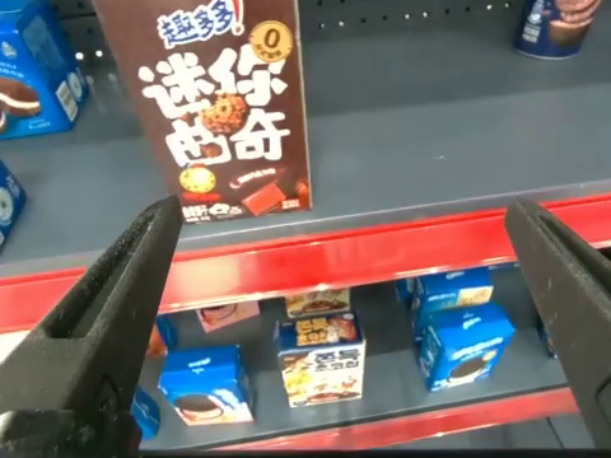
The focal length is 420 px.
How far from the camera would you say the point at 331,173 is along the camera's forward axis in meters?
0.31

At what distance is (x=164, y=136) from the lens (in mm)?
236

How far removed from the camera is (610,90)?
36.8cm

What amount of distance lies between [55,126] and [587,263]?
39.9cm

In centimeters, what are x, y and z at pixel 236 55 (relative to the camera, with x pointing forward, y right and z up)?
(21.3, -3.5, 8.9)

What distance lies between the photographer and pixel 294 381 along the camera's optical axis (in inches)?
19.56

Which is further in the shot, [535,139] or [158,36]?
[535,139]

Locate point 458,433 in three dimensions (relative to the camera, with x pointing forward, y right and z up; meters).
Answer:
(0.631, 0.236, -0.315)

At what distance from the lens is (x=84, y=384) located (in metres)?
0.07

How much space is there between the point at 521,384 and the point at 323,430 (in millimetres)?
293

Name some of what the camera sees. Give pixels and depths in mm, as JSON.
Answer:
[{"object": "brown box", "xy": [228, 108], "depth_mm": 231}]

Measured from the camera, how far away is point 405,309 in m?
0.65

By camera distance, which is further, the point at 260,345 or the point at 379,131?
the point at 260,345

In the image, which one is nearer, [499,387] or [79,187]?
[79,187]

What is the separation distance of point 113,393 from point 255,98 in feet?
0.59

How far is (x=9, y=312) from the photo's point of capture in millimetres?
265

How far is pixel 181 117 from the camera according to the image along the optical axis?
230 millimetres

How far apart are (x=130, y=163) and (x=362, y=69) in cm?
23.2
